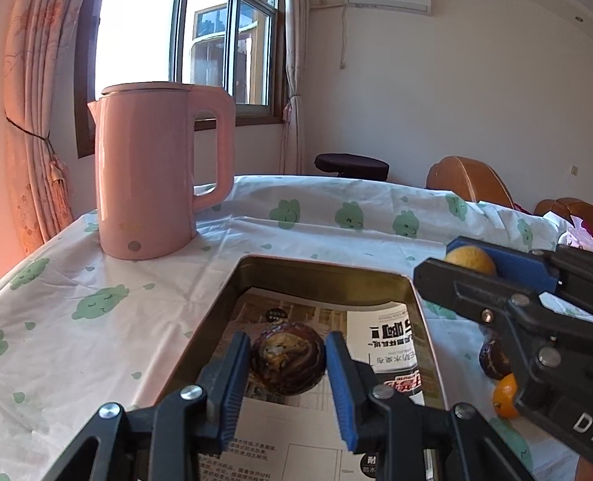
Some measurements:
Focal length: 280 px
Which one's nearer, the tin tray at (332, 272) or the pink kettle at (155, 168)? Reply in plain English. Looking at the tin tray at (332, 272) and the pink kettle at (155, 168), what sits nearer the lens is the tin tray.
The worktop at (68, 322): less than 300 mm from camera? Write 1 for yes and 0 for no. 1
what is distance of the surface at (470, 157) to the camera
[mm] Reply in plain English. The distance between the lens and the surface at (470, 157) is 2111 mm.
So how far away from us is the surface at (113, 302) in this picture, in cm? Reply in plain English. From where the picture was taken, the surface at (113, 302) is about 23.0 cm away.
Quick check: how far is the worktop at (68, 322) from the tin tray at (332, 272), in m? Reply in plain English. From the worktop at (68, 322) to the tin tray at (332, 272) it is 0.257 m.
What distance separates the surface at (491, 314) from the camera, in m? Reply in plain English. Along the camera's viewing axis, the surface at (491, 314) is 0.075 m out.
